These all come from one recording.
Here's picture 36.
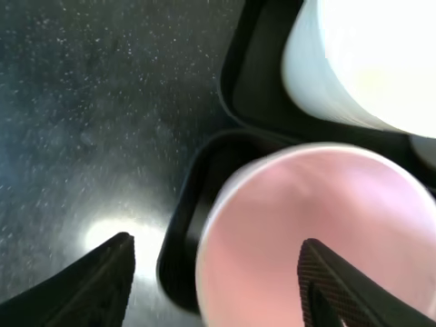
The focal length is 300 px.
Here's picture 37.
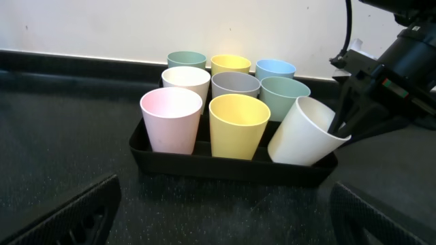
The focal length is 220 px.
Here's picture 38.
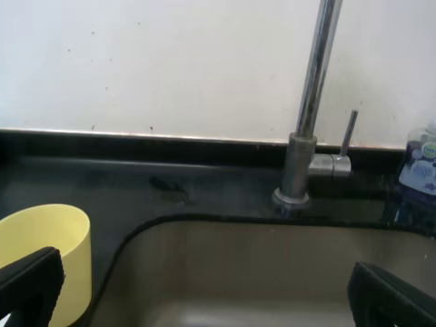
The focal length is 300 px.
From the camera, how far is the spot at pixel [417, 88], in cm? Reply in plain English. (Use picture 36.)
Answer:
8.9 centimeters from the camera.
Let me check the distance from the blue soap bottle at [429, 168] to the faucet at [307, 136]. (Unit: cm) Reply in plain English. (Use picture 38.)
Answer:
I'd say 20.8 centimeters.
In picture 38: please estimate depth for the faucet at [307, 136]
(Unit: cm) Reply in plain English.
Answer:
40.0 centimeters from the camera.
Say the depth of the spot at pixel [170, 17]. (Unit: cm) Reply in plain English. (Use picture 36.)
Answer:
Looks like 16.4 centimeters.
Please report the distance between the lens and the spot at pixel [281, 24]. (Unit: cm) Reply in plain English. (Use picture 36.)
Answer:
About 16.6 centimeters from the camera.
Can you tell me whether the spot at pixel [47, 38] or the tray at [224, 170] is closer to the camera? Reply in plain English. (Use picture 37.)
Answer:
The tray at [224, 170] is closer to the camera.
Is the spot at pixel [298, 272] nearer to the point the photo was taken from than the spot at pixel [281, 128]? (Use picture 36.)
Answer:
Yes
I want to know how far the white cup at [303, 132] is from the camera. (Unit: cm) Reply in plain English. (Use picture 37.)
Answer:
Somewhere near 24.6 centimeters.
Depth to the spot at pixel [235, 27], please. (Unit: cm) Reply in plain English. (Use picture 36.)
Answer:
It's 16.6 centimeters away.
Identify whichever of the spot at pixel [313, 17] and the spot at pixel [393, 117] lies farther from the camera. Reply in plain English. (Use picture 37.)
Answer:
My answer is the spot at pixel [313, 17].
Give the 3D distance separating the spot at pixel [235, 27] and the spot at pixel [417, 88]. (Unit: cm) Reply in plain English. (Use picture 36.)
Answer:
Straight line: 10.6 centimeters.
